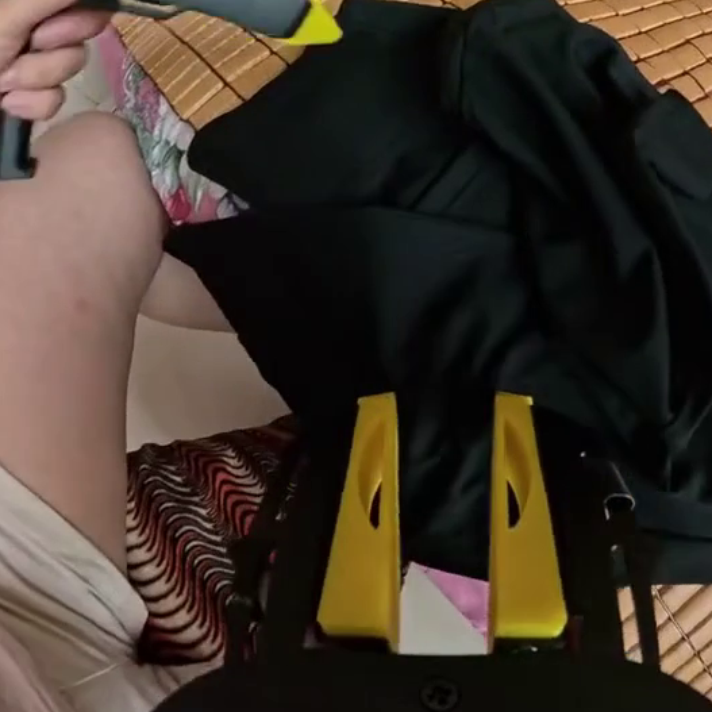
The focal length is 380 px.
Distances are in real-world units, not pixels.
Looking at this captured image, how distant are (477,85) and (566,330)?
157 mm

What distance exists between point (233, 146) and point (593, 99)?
0.236 meters

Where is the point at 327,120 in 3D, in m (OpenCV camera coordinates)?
(-0.024, -0.144, 0.214)

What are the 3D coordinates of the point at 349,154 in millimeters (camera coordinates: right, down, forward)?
(-8, -118, 210)

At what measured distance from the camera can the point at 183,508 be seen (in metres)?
0.330

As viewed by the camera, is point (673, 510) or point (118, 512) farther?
point (118, 512)

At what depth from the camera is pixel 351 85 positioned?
0.212 meters

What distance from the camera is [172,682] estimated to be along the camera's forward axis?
210mm

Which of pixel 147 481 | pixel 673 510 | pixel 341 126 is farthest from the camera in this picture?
pixel 147 481

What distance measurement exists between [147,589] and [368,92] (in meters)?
0.387

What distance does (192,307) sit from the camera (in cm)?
44.4

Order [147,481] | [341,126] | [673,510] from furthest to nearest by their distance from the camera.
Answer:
[147,481]
[341,126]
[673,510]

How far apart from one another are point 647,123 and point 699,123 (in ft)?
0.169

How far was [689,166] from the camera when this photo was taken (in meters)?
0.154

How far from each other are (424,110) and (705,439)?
25.9 centimetres

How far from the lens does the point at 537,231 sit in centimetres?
18.4

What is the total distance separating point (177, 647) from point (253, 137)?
0.377 meters

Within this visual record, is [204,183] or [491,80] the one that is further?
[204,183]

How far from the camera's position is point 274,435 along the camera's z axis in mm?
538

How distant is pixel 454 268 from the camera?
0.195m

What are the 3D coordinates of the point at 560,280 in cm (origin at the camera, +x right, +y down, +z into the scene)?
(10.5, -4.3, 17.9)

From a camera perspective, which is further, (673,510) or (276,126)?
(276,126)

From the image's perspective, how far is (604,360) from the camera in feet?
0.541
